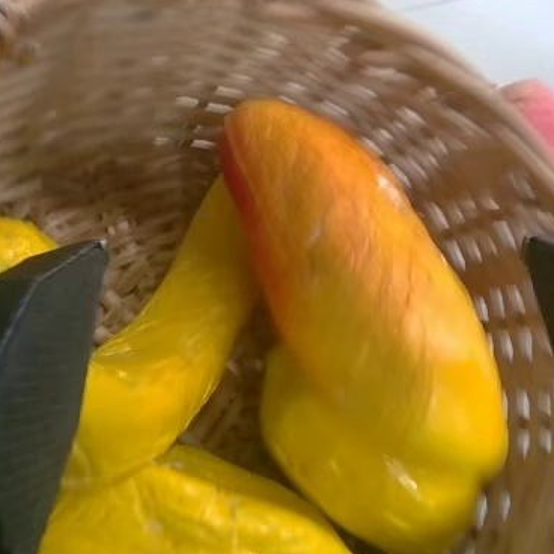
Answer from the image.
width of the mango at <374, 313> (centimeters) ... 5
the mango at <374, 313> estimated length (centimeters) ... 12
